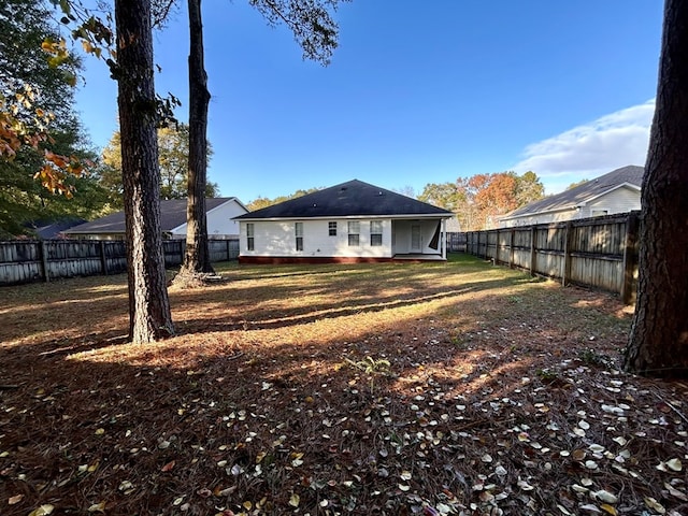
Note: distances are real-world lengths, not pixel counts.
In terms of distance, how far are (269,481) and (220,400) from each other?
100 centimetres

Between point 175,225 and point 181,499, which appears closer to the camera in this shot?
point 181,499

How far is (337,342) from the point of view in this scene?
12.7 ft

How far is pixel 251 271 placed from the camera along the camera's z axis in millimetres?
13102

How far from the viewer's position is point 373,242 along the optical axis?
1570cm

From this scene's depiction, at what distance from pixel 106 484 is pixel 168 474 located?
0.30 meters

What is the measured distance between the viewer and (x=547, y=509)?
58.0 inches

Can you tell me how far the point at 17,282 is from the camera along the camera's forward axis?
945 centimetres

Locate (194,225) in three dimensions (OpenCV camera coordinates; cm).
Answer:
(-432, -94, 899)

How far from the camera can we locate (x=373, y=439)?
2.05 meters

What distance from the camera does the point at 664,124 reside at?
243 cm

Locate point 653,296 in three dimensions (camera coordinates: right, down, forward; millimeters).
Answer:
(2498, 309, 2525)

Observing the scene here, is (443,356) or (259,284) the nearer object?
(443,356)

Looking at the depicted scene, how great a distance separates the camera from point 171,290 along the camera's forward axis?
319 inches

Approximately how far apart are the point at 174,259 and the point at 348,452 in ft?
50.2

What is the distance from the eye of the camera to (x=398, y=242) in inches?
728

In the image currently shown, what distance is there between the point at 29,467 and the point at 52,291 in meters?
8.74

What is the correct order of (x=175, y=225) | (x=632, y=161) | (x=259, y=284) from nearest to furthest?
(x=259, y=284) → (x=175, y=225) → (x=632, y=161)

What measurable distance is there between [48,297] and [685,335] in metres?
11.0

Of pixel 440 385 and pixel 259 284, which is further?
pixel 259 284

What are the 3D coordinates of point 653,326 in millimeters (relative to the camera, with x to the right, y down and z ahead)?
(2512, 555, 2539)

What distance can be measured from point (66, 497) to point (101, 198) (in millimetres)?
19124

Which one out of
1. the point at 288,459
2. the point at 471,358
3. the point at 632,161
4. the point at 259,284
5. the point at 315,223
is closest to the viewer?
the point at 288,459
